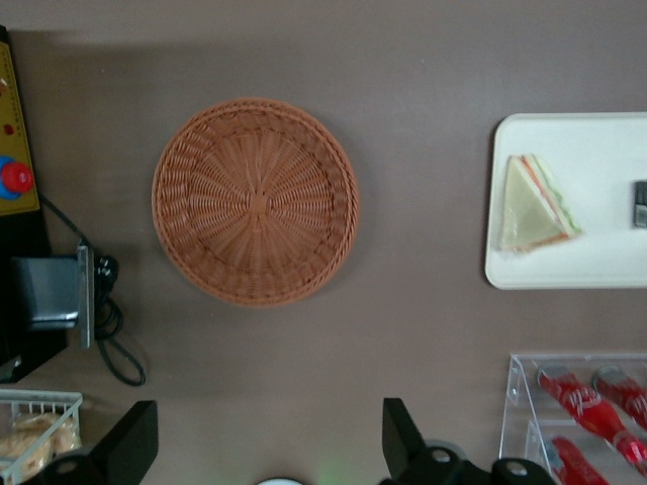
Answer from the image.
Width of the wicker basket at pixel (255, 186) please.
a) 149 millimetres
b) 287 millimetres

b

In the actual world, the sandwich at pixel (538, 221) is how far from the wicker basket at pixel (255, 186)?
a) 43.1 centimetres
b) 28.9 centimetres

a

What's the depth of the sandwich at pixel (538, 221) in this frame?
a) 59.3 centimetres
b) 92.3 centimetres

a

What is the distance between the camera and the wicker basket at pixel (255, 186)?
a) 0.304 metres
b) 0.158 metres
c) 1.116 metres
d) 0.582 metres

d

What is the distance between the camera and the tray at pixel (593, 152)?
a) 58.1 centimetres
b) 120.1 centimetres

a

